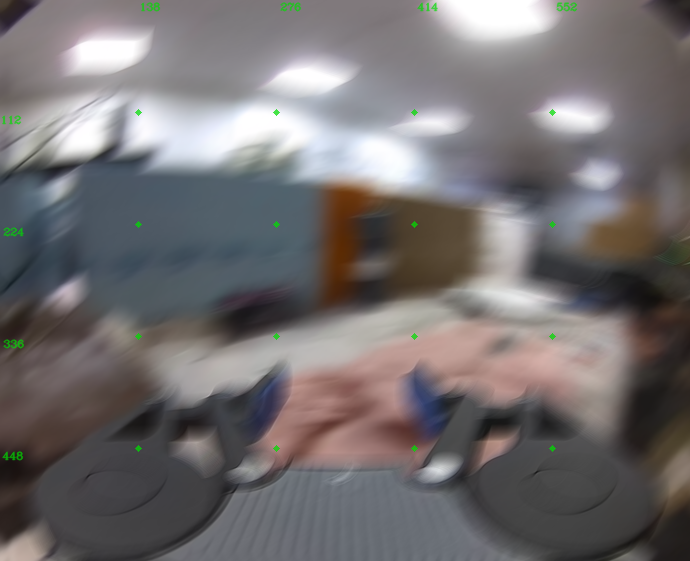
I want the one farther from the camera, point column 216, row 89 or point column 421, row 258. Between point column 216, row 89 and point column 421, row 258, the greater distance from the camera belongs to point column 216, row 89.
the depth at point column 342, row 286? The distance from the camera to point column 342, row 286 comes out to 2.4 feet.
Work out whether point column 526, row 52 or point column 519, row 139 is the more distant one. Of point column 526, row 52 and point column 519, row 139, the one with the larger depth is point column 519, row 139.
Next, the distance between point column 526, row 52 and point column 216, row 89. The vector from point column 526, row 52 to point column 216, row 89 has a length of 11.7 feet.
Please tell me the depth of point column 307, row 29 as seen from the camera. Relative to the camera, point column 307, row 29 sits at a depth of 6.8 feet.
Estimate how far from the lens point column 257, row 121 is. The image puts point column 257, row 121 at a depth of 12.1 feet.
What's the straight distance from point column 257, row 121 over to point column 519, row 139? Straight-line distance, point column 257, row 121 to point column 519, row 139: 13.4 feet.
